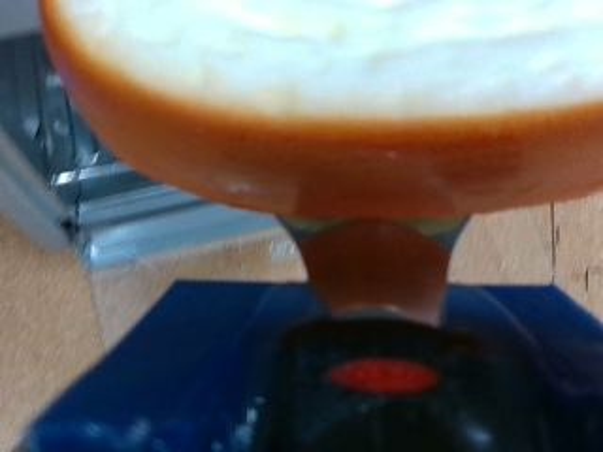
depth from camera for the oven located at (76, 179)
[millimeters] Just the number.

307

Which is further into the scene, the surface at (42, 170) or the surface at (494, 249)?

surface at (494, 249)

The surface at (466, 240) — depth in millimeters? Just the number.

434

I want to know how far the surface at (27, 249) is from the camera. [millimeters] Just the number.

427

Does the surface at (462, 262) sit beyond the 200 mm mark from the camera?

Yes

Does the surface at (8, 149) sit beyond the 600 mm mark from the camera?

No

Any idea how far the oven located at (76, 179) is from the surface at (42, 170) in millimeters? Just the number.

17

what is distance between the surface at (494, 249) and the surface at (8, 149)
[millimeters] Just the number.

326

